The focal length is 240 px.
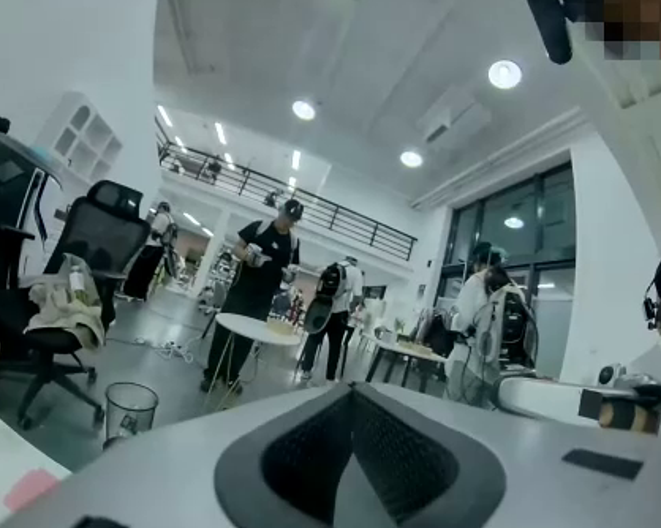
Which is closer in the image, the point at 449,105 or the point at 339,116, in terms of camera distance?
the point at 449,105

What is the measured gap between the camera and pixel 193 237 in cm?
683.2

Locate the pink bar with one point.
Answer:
[30, 487]

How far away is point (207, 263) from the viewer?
5.57 metres

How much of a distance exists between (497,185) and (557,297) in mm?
2939

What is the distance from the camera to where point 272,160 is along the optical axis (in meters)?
6.95

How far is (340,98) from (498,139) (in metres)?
3.71

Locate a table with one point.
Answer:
(261, 323)

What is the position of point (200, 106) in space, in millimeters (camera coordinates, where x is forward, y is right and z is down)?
(5850, -3888, -4562)

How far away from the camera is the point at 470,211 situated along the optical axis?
5616 millimetres

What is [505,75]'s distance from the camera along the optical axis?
8.772ft

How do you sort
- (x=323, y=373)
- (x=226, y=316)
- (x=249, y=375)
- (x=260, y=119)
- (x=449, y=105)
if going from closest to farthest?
(x=226, y=316), (x=249, y=375), (x=323, y=373), (x=449, y=105), (x=260, y=119)

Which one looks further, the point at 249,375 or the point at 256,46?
the point at 256,46

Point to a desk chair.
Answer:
(89, 255)

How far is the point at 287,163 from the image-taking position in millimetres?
6953

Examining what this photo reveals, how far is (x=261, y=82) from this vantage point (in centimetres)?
486.9

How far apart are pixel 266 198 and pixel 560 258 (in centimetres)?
672.3

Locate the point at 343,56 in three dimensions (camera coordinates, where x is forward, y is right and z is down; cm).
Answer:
(385.6, 19.2, -414.3)

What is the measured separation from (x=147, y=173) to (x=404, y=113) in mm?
5236

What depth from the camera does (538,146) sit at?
11.159ft
